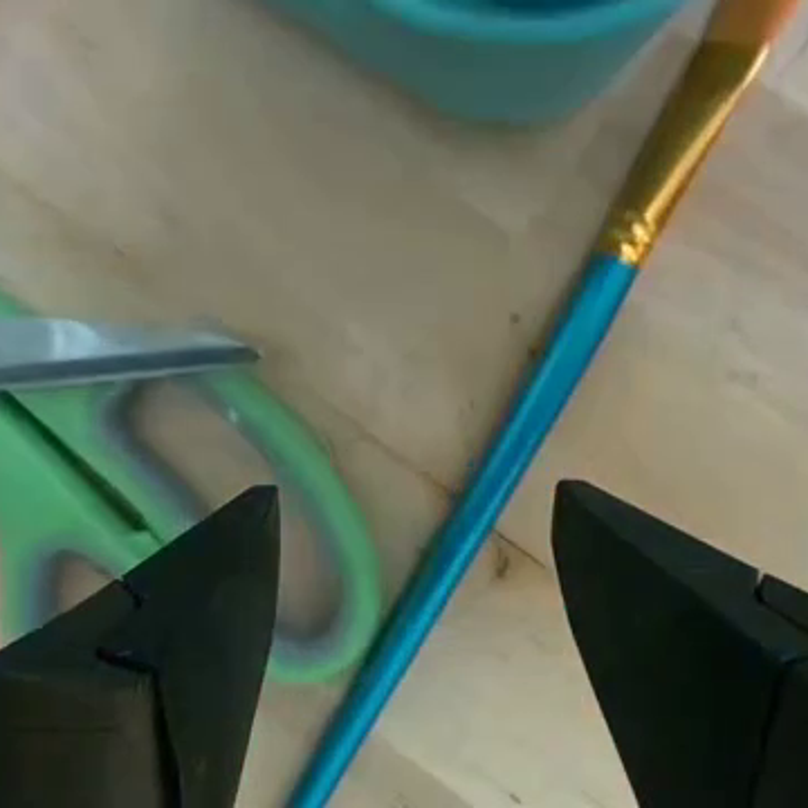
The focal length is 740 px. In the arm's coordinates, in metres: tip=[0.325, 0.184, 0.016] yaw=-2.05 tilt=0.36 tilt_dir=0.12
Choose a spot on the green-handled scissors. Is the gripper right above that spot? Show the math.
Green-handled scissors: at (61, 479)
Where the gripper would land: (447, 491)
Error right in the image ≈ -0.071 m
Error up in the image ≈ 0.002 m
Image right, in the arm's axes = (cos(yaw), sin(yaw)) = (cos(-2.05), sin(-2.05)) = (-0.461, -0.887)
Image up, in the arm's axes = (-sin(yaw), cos(yaw)) = (0.887, -0.461)
Move = error right × image right + error up × image up = -0.071 × (-0.461, -0.887) + 0.002 × (0.887, -0.461) = (0.035, 0.062) m
New position = tip + move = (0.325, 0.184) + (0.035, 0.062) = (0.360, 0.246) m
Distance to move = √(0.035² + 0.062²) = 0.071 m
Lined up (within 0.02 m)? 0.071 ≥ 0.02, so no
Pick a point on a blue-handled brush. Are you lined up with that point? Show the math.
Blue-handled brush: at (548, 405)
Where the gripper would land: (447, 491)
Error right in the image ≈ 0.018 m
Error up in the image ≈ 0.016 m
Image right, in the arm's axes = (cos(yaw), sin(yaw)) = (cos(-2.05), sin(-2.05)) = (-0.461, -0.887)
Image up, in the arm's axes = (-sin(yaw), cos(yaw)) = (0.887, -0.461)
Move = error right × image right + error up × image up = 0.018 × (-0.461, -0.887) + 0.016 × (0.887, -0.461) = (0.006, -0.023) m
New position = tip + move = (0.325, 0.184) + (0.006, -0.023) = (0.331, 0.161) m
Distance to move = √(0.006² + (-0.023)²) = 0.024 m
Lined up (within 0.02 m)? 0.024 ≥ 0.02, so no
